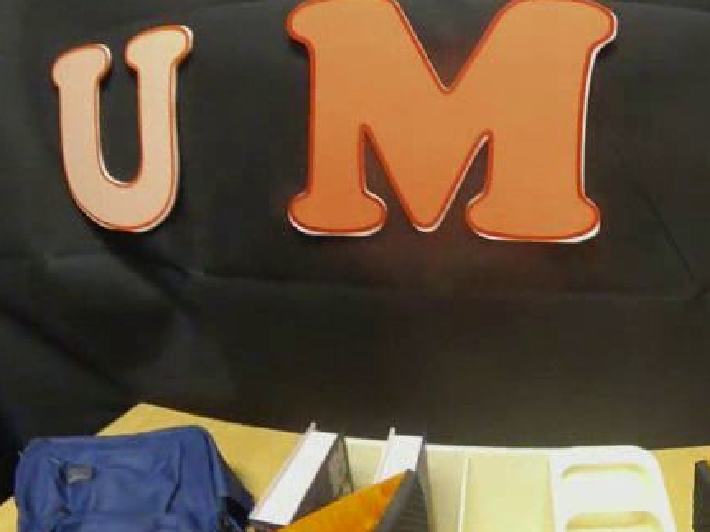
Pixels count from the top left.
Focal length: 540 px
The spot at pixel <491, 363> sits 65.0 centimetres from the camera.
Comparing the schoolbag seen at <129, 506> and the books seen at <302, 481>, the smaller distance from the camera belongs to the books.
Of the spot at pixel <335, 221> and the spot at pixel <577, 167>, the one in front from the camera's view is the spot at pixel <577, 167>.
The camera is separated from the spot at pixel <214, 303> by 71.6 centimetres.
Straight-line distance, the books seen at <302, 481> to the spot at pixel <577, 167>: 45.3 centimetres.
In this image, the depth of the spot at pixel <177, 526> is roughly 48.8 centimetres.
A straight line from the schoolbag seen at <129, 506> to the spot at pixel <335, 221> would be 45.8 centimetres long.
